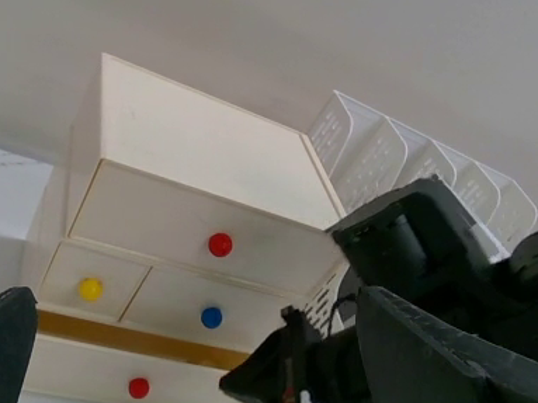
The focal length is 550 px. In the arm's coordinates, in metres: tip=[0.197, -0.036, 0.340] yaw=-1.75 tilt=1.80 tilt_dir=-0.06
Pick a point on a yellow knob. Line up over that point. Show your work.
Yellow knob: at (92, 287)
Spot straight below the gripper: below the image
Gap right in the image ≈ 0.008 m
Gap up in the image ≈ 0.220 m
Image right, in the arm's axes = (cos(yaw), sin(yaw)) = (cos(-1.75), sin(-1.75)) = (-0.178, -0.984)
Image up, in the arm's axes = (-sin(yaw), cos(yaw)) = (0.984, -0.178)
Move = gap right · image right + gap up · image up = 0.008 · (-0.178, -0.984) + 0.220 · (0.984, -0.178) = (0.215, -0.047) m
New position = tip + move = (0.197, -0.036) + (0.215, -0.047) = (0.412, -0.083) m
Distance to move = √(0.215² + (-0.047)²) = 0.220 m
Lined up to begin with (within 0.02 m)? 0.220 ≥ 0.02, so no
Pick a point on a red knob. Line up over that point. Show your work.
Red knob: at (219, 243)
Spot straight below the gripper: below the image
Gap right in the image ≈ 0.083 m
Gap up in the image ≈ 0.232 m
Image right, in the arm's axes = (cos(yaw), sin(yaw)) = (cos(-1.75), sin(-1.75)) = (-0.178, -0.984)
Image up, in the arm's axes = (-sin(yaw), cos(yaw)) = (0.984, -0.178)
Move = gap right · image right + gap up · image up = 0.083 · (-0.178, -0.984) + 0.232 · (0.984, -0.178) = (0.214, -0.123) m
New position = tip + move = (0.197, -0.036) + (0.214, -0.123) = (0.411, -0.159) m
Distance to move = √(0.214² + (-0.123)²) = 0.247 m
Lined up to begin with (within 0.02 m)? 0.247 ≥ 0.02, so no
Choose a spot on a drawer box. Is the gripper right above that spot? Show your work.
Drawer box: at (170, 304)
Spot straight below the gripper: below the image
Gap right in the image ≈ 0.078 m
Gap up in the image ≈ 0.239 m
Image right, in the arm's axes = (cos(yaw), sin(yaw)) = (cos(-1.75), sin(-1.75)) = (-0.178, -0.984)
Image up, in the arm's axes = (-sin(yaw), cos(yaw)) = (0.984, -0.178)
Move = gap right · image right + gap up · image up = 0.078 · (-0.178, -0.984) + 0.239 · (0.984, -0.178) = (0.221, -0.119) m
New position = tip + move = (0.197, -0.036) + (0.221, -0.119) = (0.418, -0.155) m
Distance to move = √(0.221² + (-0.119)²) = 0.251 m
Lined up (within 0.02 m)? 0.251 ≥ 0.02, so no
